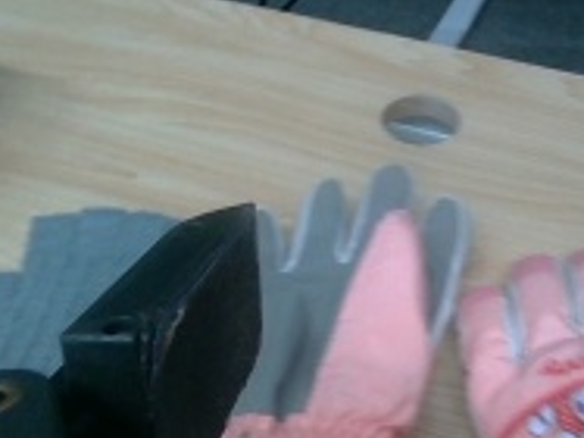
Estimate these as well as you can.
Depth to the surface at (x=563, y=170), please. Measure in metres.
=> 0.386m
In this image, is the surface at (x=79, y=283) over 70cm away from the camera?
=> no
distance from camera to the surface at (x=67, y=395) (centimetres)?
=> 7.1cm
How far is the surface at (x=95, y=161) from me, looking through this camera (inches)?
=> 16.8in
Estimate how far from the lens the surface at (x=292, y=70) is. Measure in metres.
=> 0.474m
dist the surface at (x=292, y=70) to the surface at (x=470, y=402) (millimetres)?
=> 277mm
